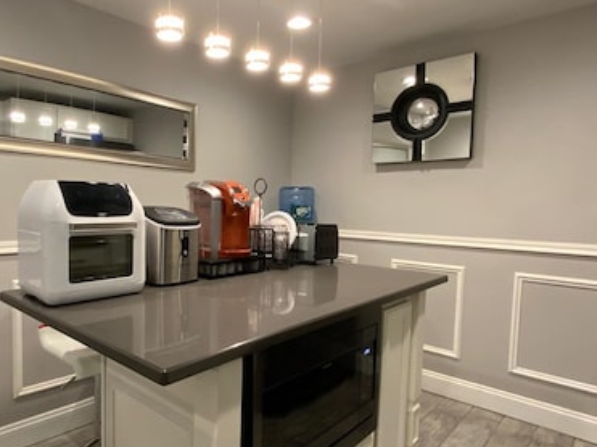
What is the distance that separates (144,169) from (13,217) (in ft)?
2.77

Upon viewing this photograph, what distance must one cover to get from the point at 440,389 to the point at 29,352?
264 cm

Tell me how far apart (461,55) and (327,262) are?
1.70 metres

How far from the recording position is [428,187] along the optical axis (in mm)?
3087

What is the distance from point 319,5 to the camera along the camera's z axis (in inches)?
94.5

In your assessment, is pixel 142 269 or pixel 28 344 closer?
pixel 142 269

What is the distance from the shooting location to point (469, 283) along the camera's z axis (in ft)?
9.65

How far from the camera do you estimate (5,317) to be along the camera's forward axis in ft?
5.92

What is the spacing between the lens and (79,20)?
2090 mm

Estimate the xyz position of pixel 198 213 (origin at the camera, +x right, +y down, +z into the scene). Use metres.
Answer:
(-0.44, -0.04, 1.68)

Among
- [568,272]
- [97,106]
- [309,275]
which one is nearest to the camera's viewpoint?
[309,275]

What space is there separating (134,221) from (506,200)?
2362 millimetres

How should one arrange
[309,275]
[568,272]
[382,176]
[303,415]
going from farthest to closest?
[382,176] → [568,272] → [309,275] → [303,415]

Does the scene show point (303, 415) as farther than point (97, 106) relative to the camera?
No

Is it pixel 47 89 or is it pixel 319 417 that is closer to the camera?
pixel 319 417

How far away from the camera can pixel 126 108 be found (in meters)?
2.35

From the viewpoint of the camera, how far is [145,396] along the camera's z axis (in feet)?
3.64

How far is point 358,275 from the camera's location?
186 centimetres

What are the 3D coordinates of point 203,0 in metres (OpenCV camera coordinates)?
(-0.54, -1.23, 2.21)

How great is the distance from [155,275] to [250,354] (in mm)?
597

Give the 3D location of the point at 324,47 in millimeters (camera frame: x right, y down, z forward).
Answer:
(141, -1260, 3046)

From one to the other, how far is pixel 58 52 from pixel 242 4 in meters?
1.05

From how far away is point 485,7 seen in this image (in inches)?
100
